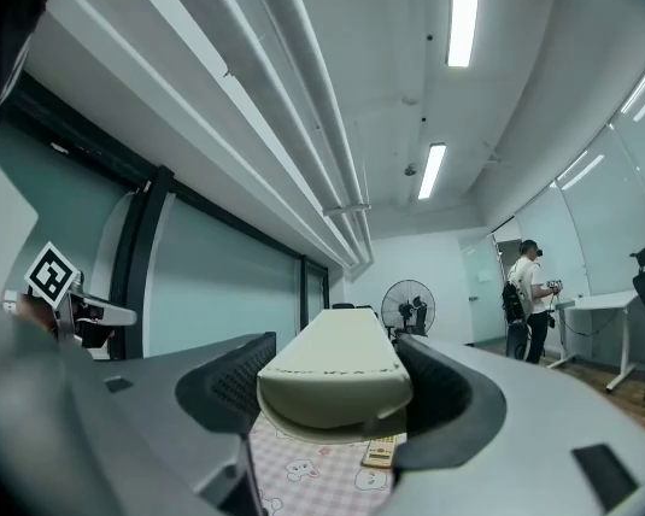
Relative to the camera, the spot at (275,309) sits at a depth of 1.63 metres.
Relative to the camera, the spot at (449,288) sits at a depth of 2.98 metres.
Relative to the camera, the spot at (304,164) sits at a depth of 0.98 metres.
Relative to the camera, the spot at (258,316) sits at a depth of 1.41 metres.
